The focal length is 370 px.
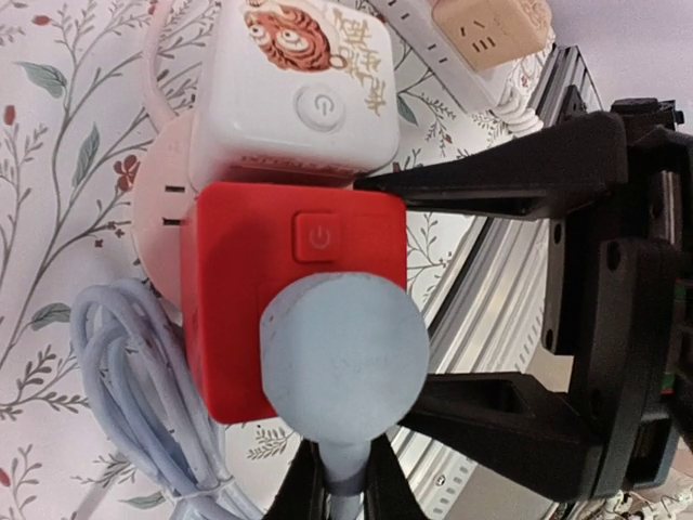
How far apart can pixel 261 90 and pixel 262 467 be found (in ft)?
0.618

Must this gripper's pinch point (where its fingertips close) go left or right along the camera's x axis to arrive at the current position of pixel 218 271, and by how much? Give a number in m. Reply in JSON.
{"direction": "left", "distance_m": 0.028}

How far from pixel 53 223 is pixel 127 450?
0.327 feet

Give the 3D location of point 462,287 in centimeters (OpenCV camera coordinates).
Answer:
(9.0, 2.5, 26.8)

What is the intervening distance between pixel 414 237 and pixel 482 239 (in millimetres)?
79

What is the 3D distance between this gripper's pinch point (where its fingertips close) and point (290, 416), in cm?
3.8

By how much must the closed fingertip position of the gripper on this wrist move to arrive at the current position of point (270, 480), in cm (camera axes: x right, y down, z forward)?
(-4.2, 7.7, 9.0)

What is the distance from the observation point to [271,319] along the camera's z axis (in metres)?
0.073

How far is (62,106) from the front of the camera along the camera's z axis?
12.2 centimetres

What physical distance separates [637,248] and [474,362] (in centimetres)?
23.3

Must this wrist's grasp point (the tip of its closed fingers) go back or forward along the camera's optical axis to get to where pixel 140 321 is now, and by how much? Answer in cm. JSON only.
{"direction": "forward", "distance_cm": 2.2}

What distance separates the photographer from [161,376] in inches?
4.29

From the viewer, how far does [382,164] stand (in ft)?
0.342

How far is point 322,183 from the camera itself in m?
0.111

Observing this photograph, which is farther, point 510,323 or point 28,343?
point 510,323

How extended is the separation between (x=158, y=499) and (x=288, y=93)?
197 mm

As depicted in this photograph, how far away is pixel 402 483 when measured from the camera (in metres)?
0.067

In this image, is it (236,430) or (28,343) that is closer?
(28,343)

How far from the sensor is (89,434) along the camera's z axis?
0.131m

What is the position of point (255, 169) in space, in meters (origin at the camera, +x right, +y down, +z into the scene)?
(-0.024, -0.023, 0.096)

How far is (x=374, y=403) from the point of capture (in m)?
0.068

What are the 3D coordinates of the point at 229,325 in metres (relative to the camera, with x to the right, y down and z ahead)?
(-0.026, 0.016, 0.080)

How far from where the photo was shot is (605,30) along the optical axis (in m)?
0.385

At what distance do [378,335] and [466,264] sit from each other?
219 mm

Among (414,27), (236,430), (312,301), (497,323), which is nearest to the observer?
(312,301)

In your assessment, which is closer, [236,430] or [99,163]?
[99,163]

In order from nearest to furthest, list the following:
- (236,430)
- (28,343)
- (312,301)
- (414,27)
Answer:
1. (312,301)
2. (28,343)
3. (236,430)
4. (414,27)
